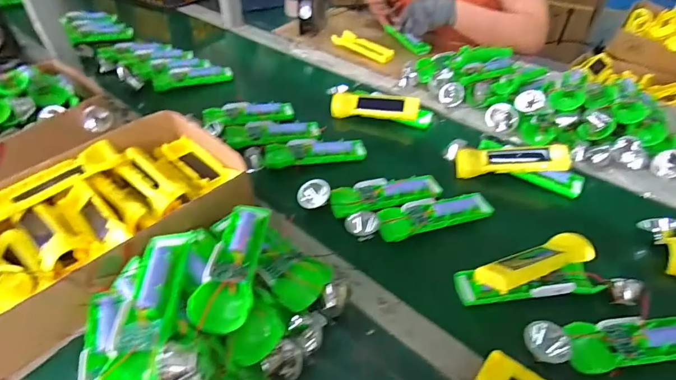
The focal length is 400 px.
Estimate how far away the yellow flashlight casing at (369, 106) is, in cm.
74.7
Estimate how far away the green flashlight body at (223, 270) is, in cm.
40.2
